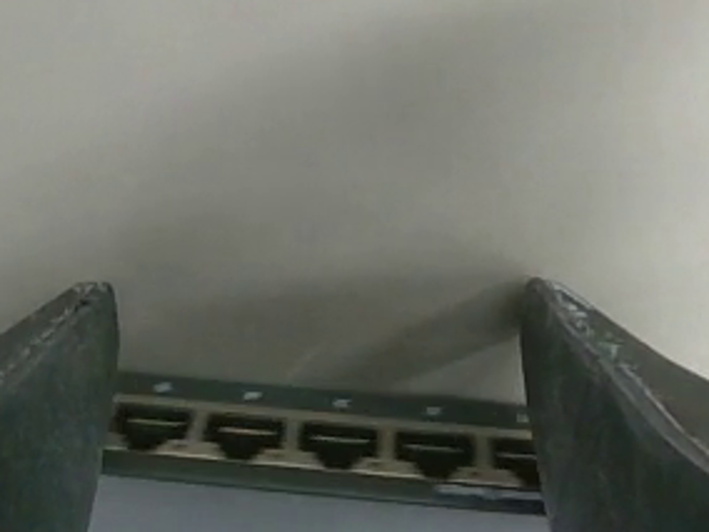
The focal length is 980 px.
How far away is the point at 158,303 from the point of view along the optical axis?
157 mm

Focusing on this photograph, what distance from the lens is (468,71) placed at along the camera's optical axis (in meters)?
0.14

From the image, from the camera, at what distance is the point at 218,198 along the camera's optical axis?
0.486 feet

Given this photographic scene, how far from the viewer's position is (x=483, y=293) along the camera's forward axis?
15.4 cm

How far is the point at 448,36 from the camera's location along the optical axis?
0.443 ft

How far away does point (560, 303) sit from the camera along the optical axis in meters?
0.14

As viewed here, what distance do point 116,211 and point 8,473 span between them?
0.187ft

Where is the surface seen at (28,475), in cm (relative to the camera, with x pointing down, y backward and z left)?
(2.3, -10.8, 3.6)

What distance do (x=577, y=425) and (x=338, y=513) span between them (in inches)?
1.76

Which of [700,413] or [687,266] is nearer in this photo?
[700,413]

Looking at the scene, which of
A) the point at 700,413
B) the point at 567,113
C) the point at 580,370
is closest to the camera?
the point at 700,413

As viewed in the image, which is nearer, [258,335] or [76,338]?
[76,338]

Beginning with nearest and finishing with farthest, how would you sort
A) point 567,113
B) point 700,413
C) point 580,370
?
point 700,413
point 580,370
point 567,113

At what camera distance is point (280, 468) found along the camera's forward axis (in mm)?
150

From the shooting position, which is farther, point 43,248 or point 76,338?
point 43,248

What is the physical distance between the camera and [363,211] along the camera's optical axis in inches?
5.84

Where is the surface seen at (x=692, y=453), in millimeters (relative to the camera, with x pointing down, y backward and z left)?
(16, -87, -29)

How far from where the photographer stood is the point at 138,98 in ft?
0.46

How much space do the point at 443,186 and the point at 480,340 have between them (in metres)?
0.03

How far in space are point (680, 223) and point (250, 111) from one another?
6.6 centimetres

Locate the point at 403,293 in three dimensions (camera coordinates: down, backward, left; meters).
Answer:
(0.004, -0.155, -0.008)

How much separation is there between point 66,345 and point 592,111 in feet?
0.26

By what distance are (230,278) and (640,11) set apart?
0.239 ft
